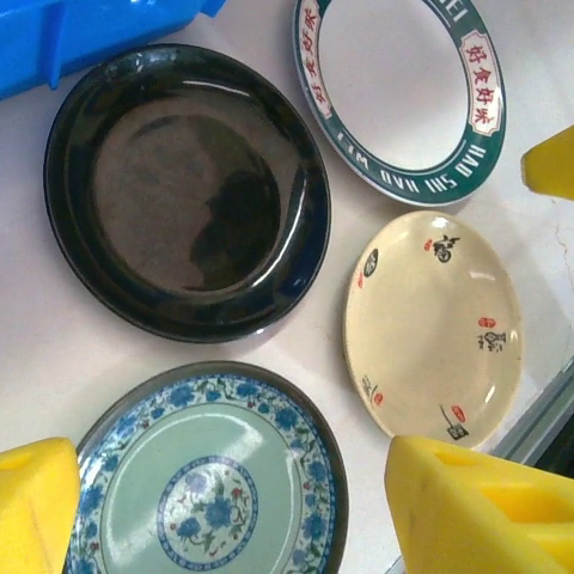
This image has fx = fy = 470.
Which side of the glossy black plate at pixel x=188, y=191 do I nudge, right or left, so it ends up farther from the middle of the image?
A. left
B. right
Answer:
B
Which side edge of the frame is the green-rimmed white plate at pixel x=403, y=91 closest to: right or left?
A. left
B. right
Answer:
B
